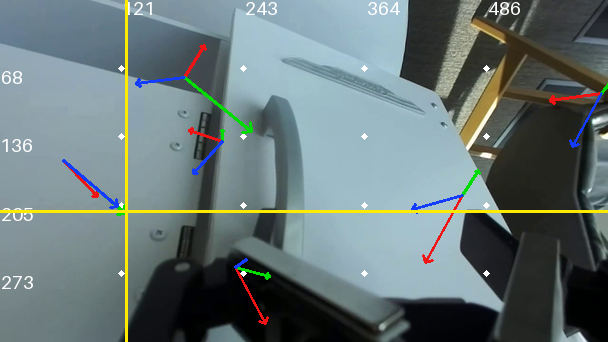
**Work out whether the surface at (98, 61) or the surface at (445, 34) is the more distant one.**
The surface at (445, 34), by depth.

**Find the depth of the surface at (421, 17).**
The depth is 1191 millimeters.

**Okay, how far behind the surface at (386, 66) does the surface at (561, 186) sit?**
Approximately 397 millimeters.

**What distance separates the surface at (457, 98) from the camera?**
Around 1481 millimeters.

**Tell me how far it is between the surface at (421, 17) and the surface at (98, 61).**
Just about 1121 millimeters.

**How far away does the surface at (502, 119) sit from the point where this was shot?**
Maybe 1616 millimeters.

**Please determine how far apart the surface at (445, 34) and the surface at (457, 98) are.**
Best guess: 329 millimeters.

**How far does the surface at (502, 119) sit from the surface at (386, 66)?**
Estimated: 1411 millimeters.

